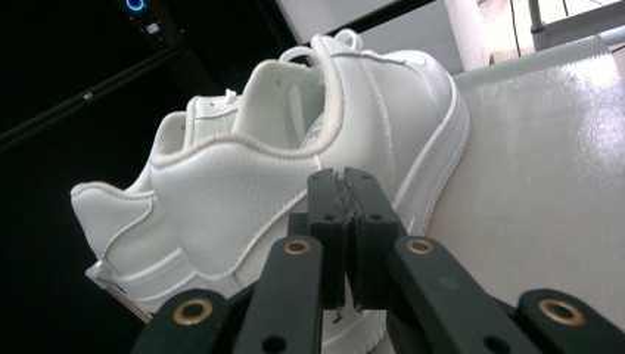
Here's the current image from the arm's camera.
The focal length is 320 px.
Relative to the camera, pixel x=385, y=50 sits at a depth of 1583mm.
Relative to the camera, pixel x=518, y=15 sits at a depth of 1427mm.
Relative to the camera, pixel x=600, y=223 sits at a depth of 130mm.
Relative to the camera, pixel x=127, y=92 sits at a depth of 1153mm.
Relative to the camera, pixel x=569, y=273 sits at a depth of 121mm.
